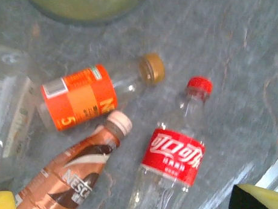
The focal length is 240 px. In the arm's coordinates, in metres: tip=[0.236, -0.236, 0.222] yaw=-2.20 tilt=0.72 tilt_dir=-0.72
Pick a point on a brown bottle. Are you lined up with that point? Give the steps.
Brown bottle: pixel (73, 180)
Where the gripper would land if it went straight down: (109, 180)
Offset right in the image ≈ -0.039 m
Offset up in the image ≈ 0.003 m
Image right, in the arm's axes = (cos(yaw), sin(yaw)) = (cos(-2.20), sin(-2.20)) = (-0.589, -0.808)
Image up, in the arm's axes = (-sin(yaw), cos(yaw)) = (0.808, -0.589)
Move = offset right · image right + offset up · image up = -0.039 · (-0.589, -0.808) + 0.003 · (0.808, -0.589) = (0.025, 0.030) m
Target = tip + move = (0.236, -0.236) + (0.025, 0.030) = (0.261, -0.206) m
Length of the move = √(0.025² + 0.030²) = 0.039 m
Lined up (within 0.02 m)? 0.039 ≥ 0.02, so no
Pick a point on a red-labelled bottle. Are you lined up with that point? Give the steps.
Red-labelled bottle: pixel (173, 156)
Where the gripper would land if it went straight down: (109, 180)
Offset right in the image ≈ 0.064 m
Offset up in the image ≈ 0.027 m
Image right, in the arm's axes = (cos(yaw), sin(yaw)) = (cos(-2.20), sin(-2.20)) = (-0.589, -0.808)
Image up, in the arm's axes = (-sin(yaw), cos(yaw)) = (0.808, -0.589)
Move = offset right · image right + offset up · image up = 0.064 · (-0.589, -0.808) + 0.027 · (0.808, -0.589) = (-0.016, -0.068) m
Target = tip + move = (0.236, -0.236) + (-0.016, -0.068) = (0.220, -0.304) m
Length of the move = √((-0.016)² + (-0.068)²) = 0.070 m
Lined up (within 0.02 m)? 0.070 ≥ 0.02, so no
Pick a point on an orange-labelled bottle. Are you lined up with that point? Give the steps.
Orange-labelled bottle: pixel (82, 98)
Where the gripper would land if it went straight down: (109, 180)
Offset right in the image ≈ -0.032 m
Offset up in the image ≈ 0.088 m
Image right, in the arm's axes = (cos(yaw), sin(yaw)) = (cos(-2.20), sin(-2.20)) = (-0.589, -0.808)
Image up, in the arm's axes = (-sin(yaw), cos(yaw)) = (0.808, -0.589)
Move = offset right · image right + offset up · image up = -0.032 · (-0.589, -0.808) + 0.088 · (0.808, -0.589) = (0.090, -0.026) m
Target = tip + move = (0.236, -0.236) + (0.090, -0.026) = (0.326, -0.262) m
Length of the move = √(0.090² + (-0.026)²) = 0.094 m
Lined up (within 0.02 m)? 0.094 ≥ 0.02, so no
